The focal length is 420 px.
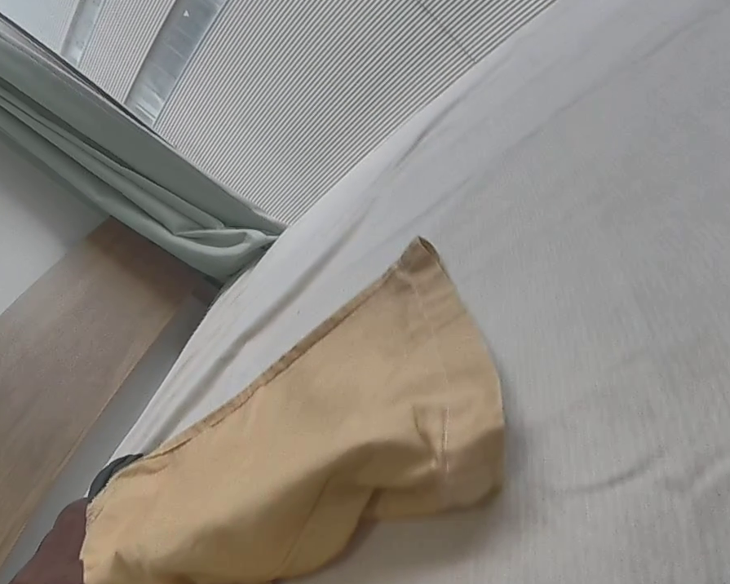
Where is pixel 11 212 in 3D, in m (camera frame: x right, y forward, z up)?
(-1.094, 1.071, 0.303)

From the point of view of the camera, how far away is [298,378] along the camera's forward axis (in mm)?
322

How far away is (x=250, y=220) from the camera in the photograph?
127.4cm

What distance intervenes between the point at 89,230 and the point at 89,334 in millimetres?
412

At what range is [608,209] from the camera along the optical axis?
0.200m

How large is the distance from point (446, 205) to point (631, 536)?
317 millimetres

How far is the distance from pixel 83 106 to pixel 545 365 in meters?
1.406

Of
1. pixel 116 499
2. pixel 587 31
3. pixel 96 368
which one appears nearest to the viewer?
pixel 116 499

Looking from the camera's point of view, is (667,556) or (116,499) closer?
(667,556)

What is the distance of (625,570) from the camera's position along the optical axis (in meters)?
0.084

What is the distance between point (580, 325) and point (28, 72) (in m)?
1.545

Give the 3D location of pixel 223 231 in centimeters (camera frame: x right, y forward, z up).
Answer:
(-42.2, 124.2, 19.2)

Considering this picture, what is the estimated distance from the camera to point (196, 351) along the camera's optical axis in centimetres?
93.3

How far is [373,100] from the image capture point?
1.082 metres

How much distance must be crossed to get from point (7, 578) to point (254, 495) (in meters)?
0.980

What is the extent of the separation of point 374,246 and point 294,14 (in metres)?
0.871

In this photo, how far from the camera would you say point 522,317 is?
0.192 metres

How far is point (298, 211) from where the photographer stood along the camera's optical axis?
4.246 feet

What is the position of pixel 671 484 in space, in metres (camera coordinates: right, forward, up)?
(0.083, 0.092, -0.046)

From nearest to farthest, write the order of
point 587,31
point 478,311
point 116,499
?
point 478,311, point 116,499, point 587,31

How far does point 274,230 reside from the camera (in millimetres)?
1293

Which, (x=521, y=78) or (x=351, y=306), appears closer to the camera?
(x=351, y=306)

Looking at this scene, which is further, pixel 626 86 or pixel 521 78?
pixel 521 78
